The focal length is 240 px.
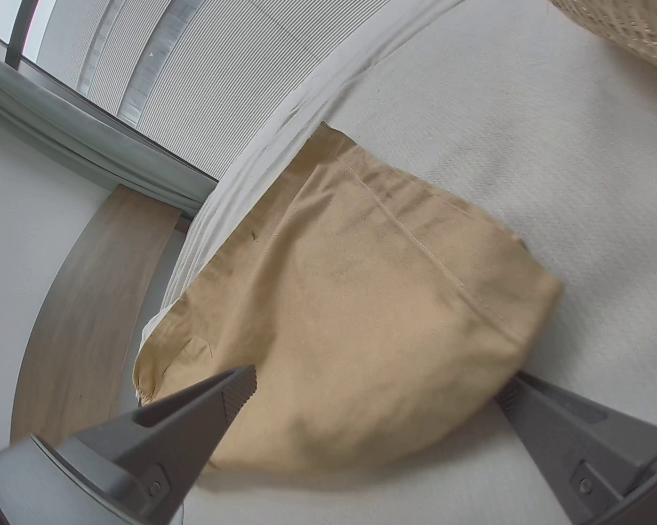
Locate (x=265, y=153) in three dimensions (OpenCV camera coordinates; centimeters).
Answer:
(-14.1, -23.1, 49.6)

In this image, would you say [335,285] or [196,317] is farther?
[196,317]

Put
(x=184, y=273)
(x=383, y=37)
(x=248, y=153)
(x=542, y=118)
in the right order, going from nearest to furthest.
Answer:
(x=542, y=118)
(x=383, y=37)
(x=184, y=273)
(x=248, y=153)

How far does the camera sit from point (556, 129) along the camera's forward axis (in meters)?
0.069

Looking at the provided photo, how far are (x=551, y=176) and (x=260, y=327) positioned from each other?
0.561ft

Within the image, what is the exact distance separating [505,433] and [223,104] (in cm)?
130.0

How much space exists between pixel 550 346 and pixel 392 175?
117 millimetres

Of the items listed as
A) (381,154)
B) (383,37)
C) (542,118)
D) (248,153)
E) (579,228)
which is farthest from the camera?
(248,153)

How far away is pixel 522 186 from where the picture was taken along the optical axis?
0.078m

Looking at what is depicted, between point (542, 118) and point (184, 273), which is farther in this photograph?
point (184, 273)

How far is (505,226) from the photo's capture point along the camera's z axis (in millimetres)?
74

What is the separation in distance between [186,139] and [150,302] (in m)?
0.784

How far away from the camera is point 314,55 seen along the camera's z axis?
0.820 m

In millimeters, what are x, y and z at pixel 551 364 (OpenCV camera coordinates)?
(66, 33, 53)

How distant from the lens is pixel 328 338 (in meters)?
0.112

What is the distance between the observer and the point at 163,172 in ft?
3.489

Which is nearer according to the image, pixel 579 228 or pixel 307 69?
pixel 579 228

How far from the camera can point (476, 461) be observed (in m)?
0.060

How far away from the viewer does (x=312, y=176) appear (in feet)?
0.672

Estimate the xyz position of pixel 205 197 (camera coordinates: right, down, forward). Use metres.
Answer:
(-0.656, -0.330, 1.219)

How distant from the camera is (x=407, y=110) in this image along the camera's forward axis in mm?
168

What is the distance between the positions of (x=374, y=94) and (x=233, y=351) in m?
0.273

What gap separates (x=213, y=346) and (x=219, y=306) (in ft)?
0.142
